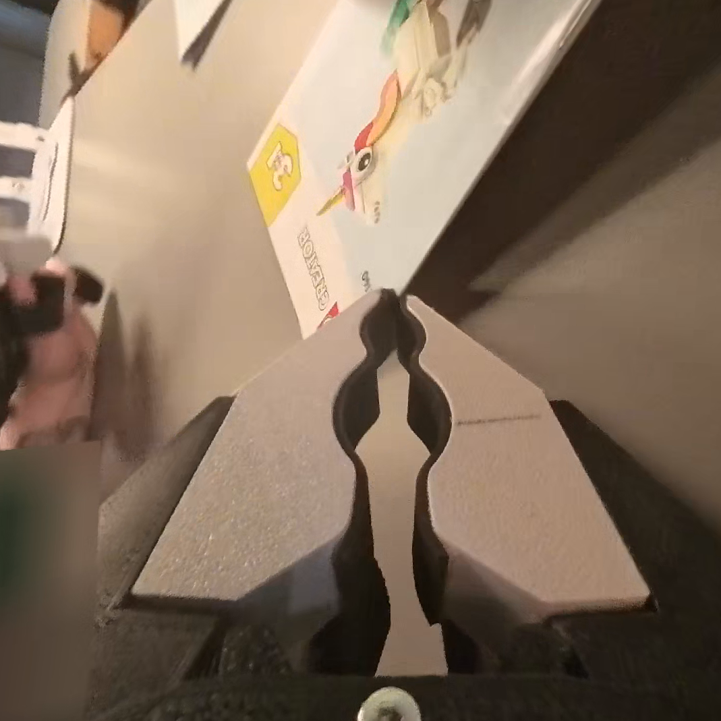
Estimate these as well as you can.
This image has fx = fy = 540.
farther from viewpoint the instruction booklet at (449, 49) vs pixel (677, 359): instruction booklet at (449, 49)
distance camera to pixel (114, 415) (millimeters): 388
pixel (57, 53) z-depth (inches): 27.9
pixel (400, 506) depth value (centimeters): 15.8
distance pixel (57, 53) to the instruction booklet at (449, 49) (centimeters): 75.6
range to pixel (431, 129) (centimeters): 15.2
